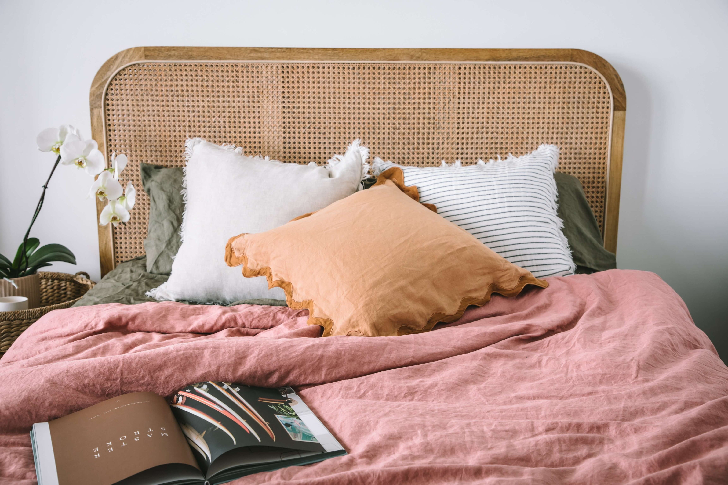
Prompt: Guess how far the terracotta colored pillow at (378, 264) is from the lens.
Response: 115cm

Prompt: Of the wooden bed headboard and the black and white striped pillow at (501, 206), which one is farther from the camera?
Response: the wooden bed headboard

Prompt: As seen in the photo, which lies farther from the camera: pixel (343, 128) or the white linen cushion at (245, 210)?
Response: pixel (343, 128)

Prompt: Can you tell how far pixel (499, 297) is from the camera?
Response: 124cm

